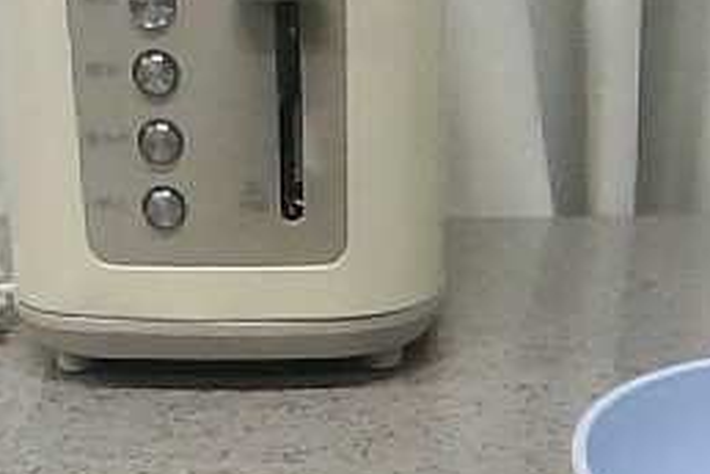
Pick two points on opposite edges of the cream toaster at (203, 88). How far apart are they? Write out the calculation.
Real size ≈ 13.6 cm
Edges: (4, 88), (441, 88)
Apparent size = 441 - 4 = 437 px
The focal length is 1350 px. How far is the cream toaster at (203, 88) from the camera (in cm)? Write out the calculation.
Depth = focal length * real size / apparent size = 1350 * 13.6 / 437 = 42.0 cm
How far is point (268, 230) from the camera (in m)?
0.42
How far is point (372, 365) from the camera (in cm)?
46.5
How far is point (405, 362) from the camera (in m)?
0.48
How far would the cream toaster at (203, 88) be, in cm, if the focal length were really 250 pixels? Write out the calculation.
Depth = focal length * real size / apparent size = 250 * 13.6 / 437 = 7.8 cm
